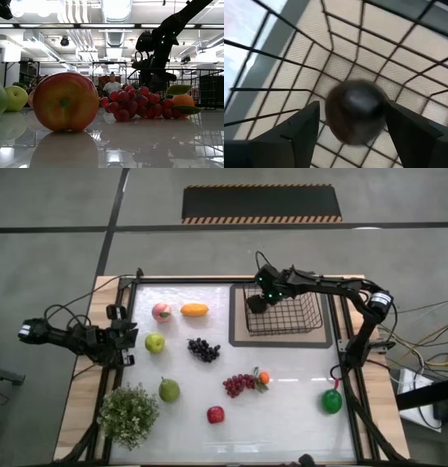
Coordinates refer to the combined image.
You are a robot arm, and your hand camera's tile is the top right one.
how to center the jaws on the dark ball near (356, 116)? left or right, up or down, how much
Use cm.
0.1 to the right and 0.6 down
